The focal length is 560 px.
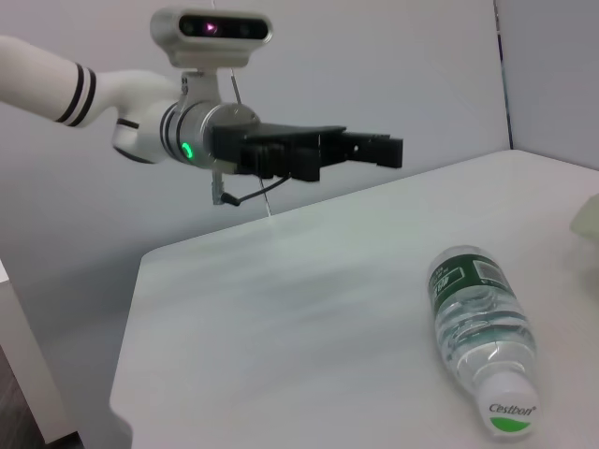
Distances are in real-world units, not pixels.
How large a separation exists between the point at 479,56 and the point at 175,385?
652 millimetres

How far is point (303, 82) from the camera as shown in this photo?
2.674ft

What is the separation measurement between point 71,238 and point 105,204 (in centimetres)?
7.1

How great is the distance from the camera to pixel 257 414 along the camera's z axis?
1.323 feet

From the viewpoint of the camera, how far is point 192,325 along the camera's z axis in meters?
0.56

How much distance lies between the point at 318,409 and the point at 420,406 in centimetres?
7.0

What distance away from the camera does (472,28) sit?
0.83 meters

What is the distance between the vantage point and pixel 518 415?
30.4cm

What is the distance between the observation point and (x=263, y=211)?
2.829 ft

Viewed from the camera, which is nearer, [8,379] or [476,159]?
[476,159]

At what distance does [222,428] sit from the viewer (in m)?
0.40

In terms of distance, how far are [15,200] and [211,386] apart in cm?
50.2

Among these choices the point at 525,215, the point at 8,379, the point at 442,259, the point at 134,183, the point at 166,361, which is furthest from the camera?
the point at 8,379

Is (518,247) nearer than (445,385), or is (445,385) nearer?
(445,385)

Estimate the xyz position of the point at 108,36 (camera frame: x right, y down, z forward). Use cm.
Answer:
(-26.0, -25.0, 75.1)

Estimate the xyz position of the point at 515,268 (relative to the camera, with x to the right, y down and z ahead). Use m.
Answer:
(0.191, 0.039, 0.522)

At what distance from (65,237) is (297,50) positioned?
16.74 inches

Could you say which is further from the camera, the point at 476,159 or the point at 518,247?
the point at 476,159

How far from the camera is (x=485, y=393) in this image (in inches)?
12.30

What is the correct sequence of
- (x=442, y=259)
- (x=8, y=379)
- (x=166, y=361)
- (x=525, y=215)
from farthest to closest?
(x=8, y=379) > (x=525, y=215) > (x=166, y=361) > (x=442, y=259)

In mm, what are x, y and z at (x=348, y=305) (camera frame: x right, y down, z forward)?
(40, 74, 527)

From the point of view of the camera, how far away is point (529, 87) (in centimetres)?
81.0

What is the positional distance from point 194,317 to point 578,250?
376 mm
